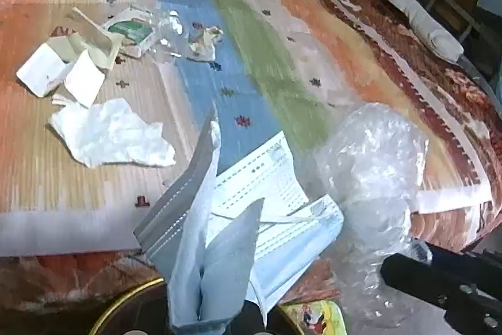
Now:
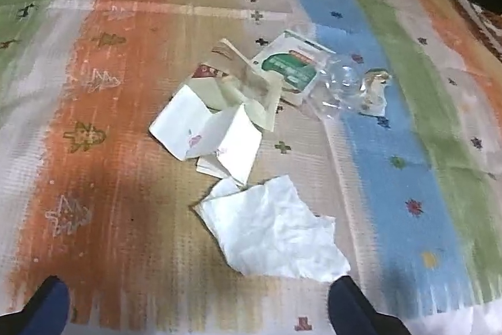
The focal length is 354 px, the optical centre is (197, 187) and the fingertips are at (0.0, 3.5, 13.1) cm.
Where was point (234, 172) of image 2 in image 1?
[80, 99]
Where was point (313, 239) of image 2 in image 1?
[142, 135]
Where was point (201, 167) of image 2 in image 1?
[56, 100]
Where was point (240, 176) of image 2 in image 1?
[85, 102]
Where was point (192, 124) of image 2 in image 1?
[49, 71]
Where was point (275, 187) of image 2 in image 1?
[111, 105]
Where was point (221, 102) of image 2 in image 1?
[72, 55]
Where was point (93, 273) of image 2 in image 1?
out of view
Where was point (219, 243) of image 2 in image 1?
[66, 145]
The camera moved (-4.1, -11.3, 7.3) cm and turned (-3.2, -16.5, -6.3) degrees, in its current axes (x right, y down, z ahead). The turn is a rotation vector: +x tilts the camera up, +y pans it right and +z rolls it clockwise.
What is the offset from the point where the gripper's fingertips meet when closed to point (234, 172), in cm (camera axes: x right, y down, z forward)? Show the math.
Same point in image 1: (80, 99)
Lens distortion: too large to triangulate
Depth by eye ≈ 30.7 cm
Right of the camera = (x - centre x) * depth / focal length = (234 - 197) * 30.7 / 354 = 3.2 cm
Down from the camera = (y - centre y) * depth / focal length = (172 - 187) * 30.7 / 354 = -1.3 cm
Offset = (right, down, depth) - fingertips = (3.2, -1.3, 30.7) - (0.0, 3.5, 13.1) = (3.2, -4.8, 17.6) cm
Between the fingers? no
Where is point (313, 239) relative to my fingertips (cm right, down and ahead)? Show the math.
Same point in image 1: (142, 135)
Lens distortion: small
Without the rotation = (142, 135) rotated by (3.2, 16.5, 6.3) degrees = (252, 114)
Shift in y = 114 - 239 = -125 px
Pixels from centre = 114 - 187 = -73 px
Depth = (focal length * move down - pixels from centre * move ahead) / shift = (354 * (-11.3) - (-73) * 7.3) / (-125) = (-4000.2 - (-532.9)) / (-125) = -3467.3 / (-125) = 27.7 cm
Right of the camera ≈ 9.5 cm
Down from the camera ≈ 4.3 cm
Offset = (right, down, depth) - fingertips = (9.5, 4.3, 27.7) - (0.0, 3.5, 13.1) = (9.5, 0.8, 14.6) cm
Between the fingers? no
